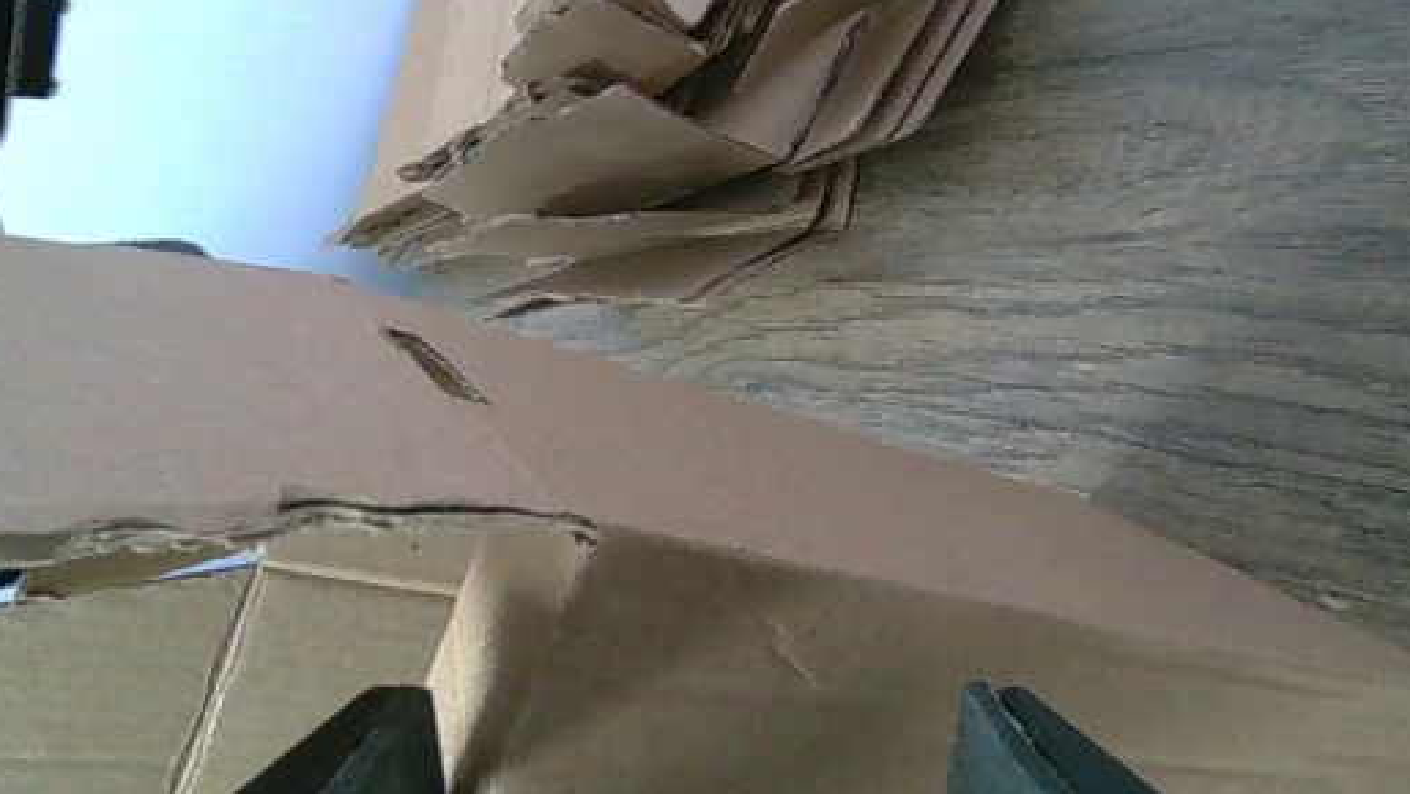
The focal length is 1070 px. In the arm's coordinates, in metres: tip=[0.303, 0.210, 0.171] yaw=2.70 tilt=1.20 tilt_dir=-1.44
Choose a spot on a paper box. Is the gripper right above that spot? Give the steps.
Paper box: at (699, 620)
Where the gripper would land: (769, 754)
Offset right in the image ≈ 0.002 m
Offset up in the image ≈ 0.011 m
Image right, in the arm's axes = (cos(yaw), sin(yaw)) = (cos(2.70), sin(2.70)) = (-0.904, 0.427)
Image up, in the arm's axes = (-sin(yaw), cos(yaw)) = (-0.427, -0.904)
Move = offset right * image right + offset up * image up = 0.002 * (-0.904, 0.427) + 0.011 * (-0.427, -0.904) = (-0.007, -0.009) m
Target = tip + move = (0.303, 0.210) + (-0.007, -0.009) = (0.296, 0.201) m
Distance to move = sqrt((-0.007)^2 + (-0.009)^2) = 0.011 m
Lined up (within 0.02 m)? 0.011 < 0.02, so yes
